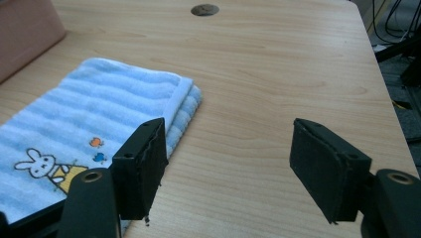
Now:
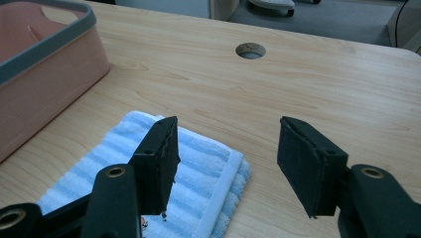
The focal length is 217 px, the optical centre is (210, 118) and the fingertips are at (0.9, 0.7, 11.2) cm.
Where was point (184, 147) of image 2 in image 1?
[138, 82]
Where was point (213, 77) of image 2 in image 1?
[169, 33]
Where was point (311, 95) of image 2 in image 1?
[260, 38]
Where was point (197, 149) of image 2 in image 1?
[150, 82]
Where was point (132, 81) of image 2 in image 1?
[89, 42]
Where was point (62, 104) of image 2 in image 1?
[15, 64]
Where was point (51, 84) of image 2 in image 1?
out of view
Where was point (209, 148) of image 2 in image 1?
[160, 77]
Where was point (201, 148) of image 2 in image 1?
[154, 80]
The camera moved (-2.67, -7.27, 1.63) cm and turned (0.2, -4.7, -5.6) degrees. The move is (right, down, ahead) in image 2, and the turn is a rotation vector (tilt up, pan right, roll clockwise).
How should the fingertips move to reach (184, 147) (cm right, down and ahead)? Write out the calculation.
In image 1: (138, 82)
Lens distortion: small
Without the rotation = (138, 82) rotated by (-0.2, 4.7, 5.6) degrees = (161, 78)
Disparity in y = 78 - 147 = -69 px
Pixels from centre = 78 - 118 = -40 px
Depth = (focal length * move down - pixels from centre * move ahead) / disparity = (217 * (-7.27) - (-40) * 1.63) / (-69) = (-1577.59 - (-65.2)) / (-69) = -1512.39 / (-69) = 21.9 cm
Right of the camera = (x - centre x) * depth / focal length = (184 - 210) * 21.9 / 217 = -2.6 cm
Down from the camera = (y - centre y) * depth / focal length = (147 - 118) * 21.9 / 217 = 2.9 cm
Offset = (right, down, depth) - fingertips = (-2.6, 2.9, 21.9) - (0.9, 0.7, 11.2) = (-3.5, 2.2, 10.7) cm
Between the fingers? no
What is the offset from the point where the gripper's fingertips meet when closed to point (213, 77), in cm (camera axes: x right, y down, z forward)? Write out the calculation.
In image 1: (169, 33)
Lens distortion: small
Without the rotation = (169, 33) rotated by (-0.2, 4.7, 5.6) degrees = (196, 32)
Disparity in y = 32 - 77 = -45 px
Pixels from centre = 32 - 118 = -86 px
Depth = (focal length * move down - pixels from centre * move ahead) / disparity = (217 * (-7.27) - (-86) * 1.63) / (-45) = (-1577.59 - (-140.18)) / (-45) = -1437.41 / (-45) = 31.9 cm
Right of the camera ≈ 0.6 cm
Down from the camera ≈ -6.1 cm
Offset = (right, down, depth) - fingertips = (0.6, -6.1, 31.9) - (0.9, 0.7, 11.2) = (-0.3, -6.8, 20.7) cm
Between the fingers? no
